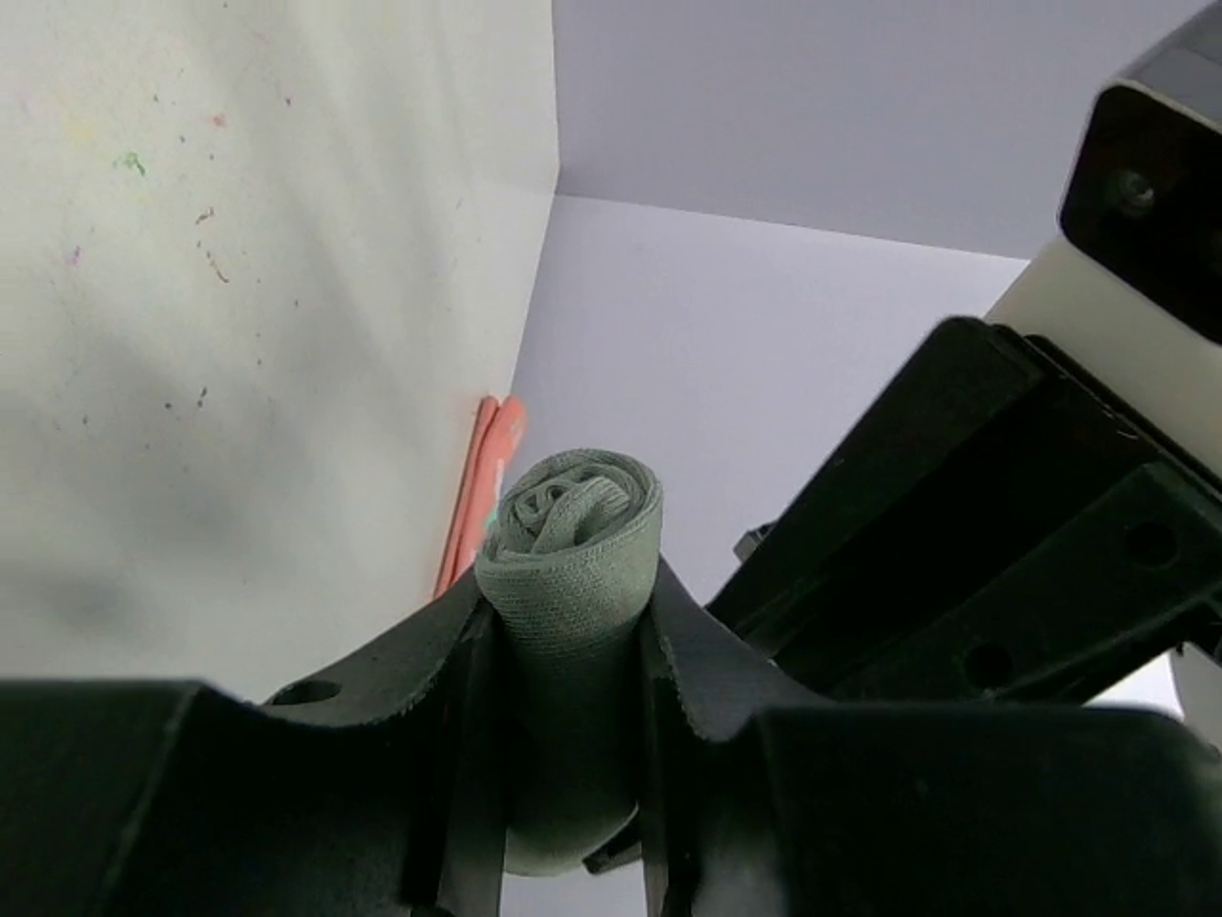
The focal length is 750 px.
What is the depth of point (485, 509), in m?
0.599
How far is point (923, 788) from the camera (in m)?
0.031
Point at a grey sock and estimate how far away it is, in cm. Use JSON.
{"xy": [569, 545], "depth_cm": 10.7}
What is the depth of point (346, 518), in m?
0.354
